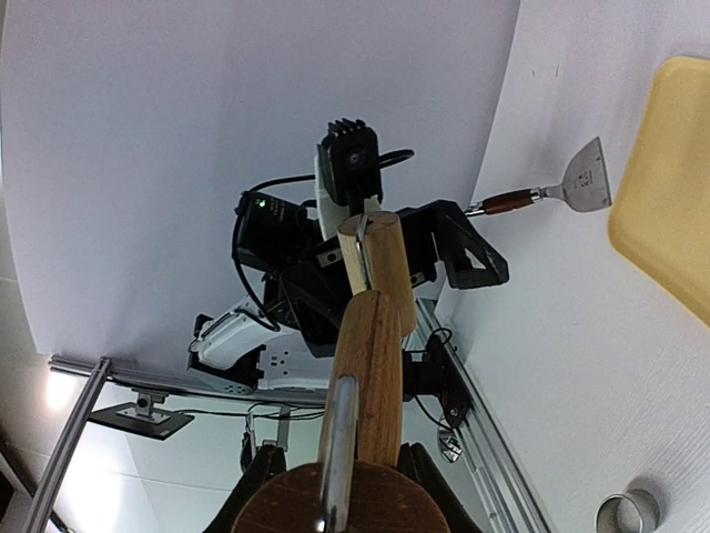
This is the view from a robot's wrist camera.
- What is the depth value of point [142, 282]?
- Approximately 72.4 cm.
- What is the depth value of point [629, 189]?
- Approximately 32.8 cm.
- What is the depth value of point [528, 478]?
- Approximately 42.1 cm.
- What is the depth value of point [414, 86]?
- Approximately 61.0 cm.
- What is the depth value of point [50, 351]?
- Approximately 77.7 cm.
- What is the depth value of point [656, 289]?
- Approximately 28.9 cm.
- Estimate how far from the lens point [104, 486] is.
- Approximately 162.0 cm.
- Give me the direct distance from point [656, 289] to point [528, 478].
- Approximately 29.9 cm.
